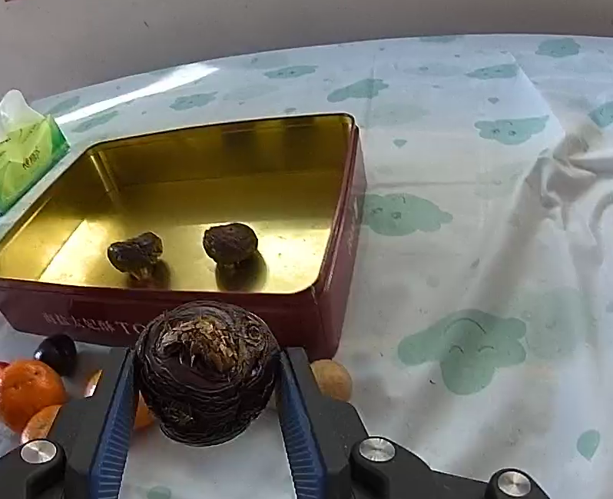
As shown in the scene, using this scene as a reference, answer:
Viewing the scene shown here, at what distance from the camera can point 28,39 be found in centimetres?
83.5

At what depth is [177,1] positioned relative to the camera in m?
0.721

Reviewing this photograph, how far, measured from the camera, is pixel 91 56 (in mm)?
835

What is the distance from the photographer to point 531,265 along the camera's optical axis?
0.250 m

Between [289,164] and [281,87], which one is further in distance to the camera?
[281,87]

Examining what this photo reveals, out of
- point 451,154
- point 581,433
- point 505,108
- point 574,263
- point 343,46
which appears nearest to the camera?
point 581,433

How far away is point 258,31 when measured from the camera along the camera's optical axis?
73.0 centimetres

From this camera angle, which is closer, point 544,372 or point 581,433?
point 581,433

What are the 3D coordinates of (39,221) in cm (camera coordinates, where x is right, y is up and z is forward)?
(-20.5, 2.2, 32.4)

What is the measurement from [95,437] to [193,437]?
35 millimetres

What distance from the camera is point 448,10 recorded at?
624mm

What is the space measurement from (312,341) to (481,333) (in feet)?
0.280

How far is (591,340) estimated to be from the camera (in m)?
0.200

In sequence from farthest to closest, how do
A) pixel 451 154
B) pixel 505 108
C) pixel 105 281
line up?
pixel 505 108, pixel 451 154, pixel 105 281

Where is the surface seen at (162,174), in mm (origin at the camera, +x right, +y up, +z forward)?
(-124, 66, 393)

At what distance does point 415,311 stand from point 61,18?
916 millimetres

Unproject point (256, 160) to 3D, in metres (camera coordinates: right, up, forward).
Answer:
(-0.038, 0.070, 0.367)

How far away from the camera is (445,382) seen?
20.8cm

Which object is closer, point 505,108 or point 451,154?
point 451,154

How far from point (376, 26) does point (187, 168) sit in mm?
454

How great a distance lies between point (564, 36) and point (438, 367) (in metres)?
0.527

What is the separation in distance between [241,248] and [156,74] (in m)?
0.492

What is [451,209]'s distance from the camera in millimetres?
304
